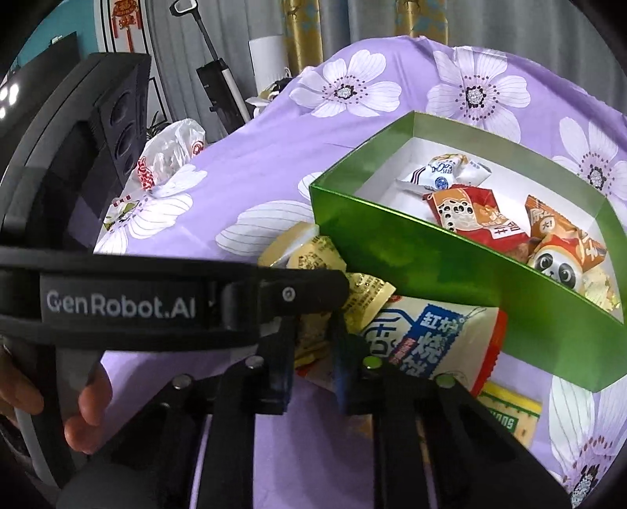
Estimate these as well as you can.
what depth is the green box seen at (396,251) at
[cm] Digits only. 11.9
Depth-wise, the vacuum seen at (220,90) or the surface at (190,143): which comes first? surface at (190,143)
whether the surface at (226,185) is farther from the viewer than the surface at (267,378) yes
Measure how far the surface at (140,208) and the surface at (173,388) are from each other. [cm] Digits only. 29.0
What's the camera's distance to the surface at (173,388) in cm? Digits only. 6.0
